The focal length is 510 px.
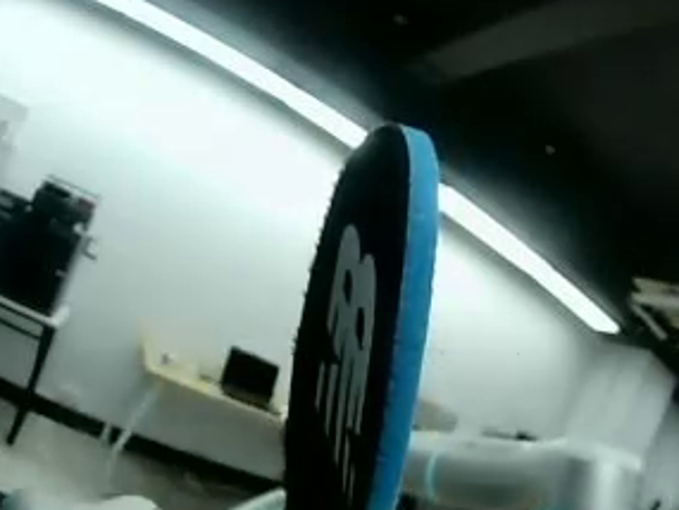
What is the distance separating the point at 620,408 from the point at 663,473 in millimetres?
2399

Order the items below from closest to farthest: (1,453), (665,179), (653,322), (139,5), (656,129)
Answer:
1. (1,453)
2. (139,5)
3. (656,129)
4. (665,179)
5. (653,322)

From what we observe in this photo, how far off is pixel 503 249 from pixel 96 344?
9.517 feet

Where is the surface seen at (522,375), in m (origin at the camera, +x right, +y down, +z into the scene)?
(1.626, 1.038, 4.158)

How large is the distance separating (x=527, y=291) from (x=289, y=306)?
7.126 feet

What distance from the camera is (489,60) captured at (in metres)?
2.50

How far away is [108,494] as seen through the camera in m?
2.26

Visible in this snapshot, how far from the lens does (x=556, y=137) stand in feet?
11.04

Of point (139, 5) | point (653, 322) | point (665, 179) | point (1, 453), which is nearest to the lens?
point (1, 453)

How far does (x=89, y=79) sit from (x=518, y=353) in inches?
155.19

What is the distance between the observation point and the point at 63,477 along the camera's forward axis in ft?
7.11

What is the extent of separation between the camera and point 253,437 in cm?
326.6

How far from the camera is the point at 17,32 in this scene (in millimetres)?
2531

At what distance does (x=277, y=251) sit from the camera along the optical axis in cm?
325.3

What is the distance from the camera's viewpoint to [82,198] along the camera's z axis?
2447 mm

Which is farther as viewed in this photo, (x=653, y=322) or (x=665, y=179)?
(x=653, y=322)

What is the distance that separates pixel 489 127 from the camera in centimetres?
350.8

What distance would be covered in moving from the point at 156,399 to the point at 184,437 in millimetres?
331

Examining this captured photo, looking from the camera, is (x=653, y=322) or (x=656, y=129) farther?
(x=653, y=322)

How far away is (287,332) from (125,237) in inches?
48.16

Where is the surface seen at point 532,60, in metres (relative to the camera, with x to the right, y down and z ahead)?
(1.143, -1.221, 2.762)

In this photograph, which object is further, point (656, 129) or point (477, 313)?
point (477, 313)

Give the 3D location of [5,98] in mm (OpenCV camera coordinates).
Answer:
(-2019, -1027, 2483)
